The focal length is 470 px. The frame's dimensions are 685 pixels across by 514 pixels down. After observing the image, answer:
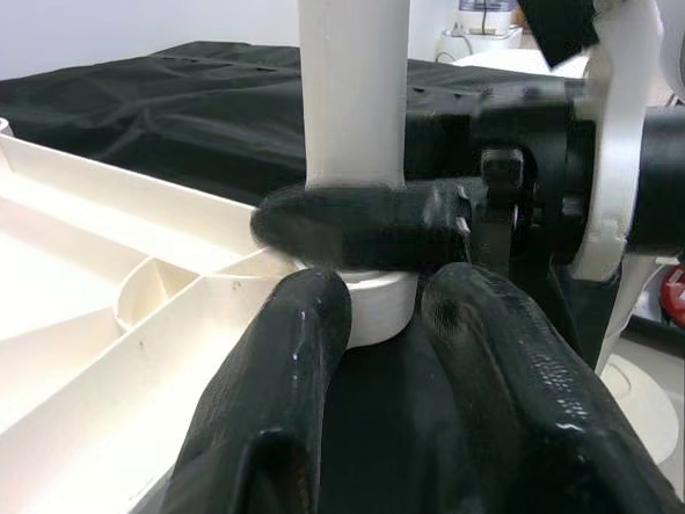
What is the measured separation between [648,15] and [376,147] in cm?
7.1

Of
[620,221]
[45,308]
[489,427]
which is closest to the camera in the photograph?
[489,427]

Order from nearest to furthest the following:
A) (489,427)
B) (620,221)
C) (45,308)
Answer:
1. (489,427)
2. (620,221)
3. (45,308)

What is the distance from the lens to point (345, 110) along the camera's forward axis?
0.132 m

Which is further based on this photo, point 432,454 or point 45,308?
point 45,308

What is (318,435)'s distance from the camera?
2.46 inches

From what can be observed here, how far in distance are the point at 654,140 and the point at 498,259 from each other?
49 millimetres

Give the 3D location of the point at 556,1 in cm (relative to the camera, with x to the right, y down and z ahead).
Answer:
(5.3, -6.3, 11.7)

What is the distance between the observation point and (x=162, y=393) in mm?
141

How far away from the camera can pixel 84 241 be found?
21.9cm

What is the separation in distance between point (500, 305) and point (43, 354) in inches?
6.06

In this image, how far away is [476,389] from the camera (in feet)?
0.227

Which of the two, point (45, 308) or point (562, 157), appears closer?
point (562, 157)

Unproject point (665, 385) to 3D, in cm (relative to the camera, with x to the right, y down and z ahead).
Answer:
(60.4, 24.0, 86.7)

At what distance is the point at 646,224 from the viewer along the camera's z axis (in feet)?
0.407

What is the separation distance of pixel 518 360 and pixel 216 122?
1.035 ft

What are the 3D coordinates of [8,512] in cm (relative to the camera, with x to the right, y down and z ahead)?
(-7.8, 6.0, 11.0)

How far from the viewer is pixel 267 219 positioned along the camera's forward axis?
0.488 feet

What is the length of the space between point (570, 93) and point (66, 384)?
15.1cm

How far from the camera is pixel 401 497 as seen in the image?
0.445 ft

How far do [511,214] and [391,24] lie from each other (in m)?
0.060

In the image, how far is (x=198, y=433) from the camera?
0.196 ft

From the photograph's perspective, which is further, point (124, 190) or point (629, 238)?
point (124, 190)
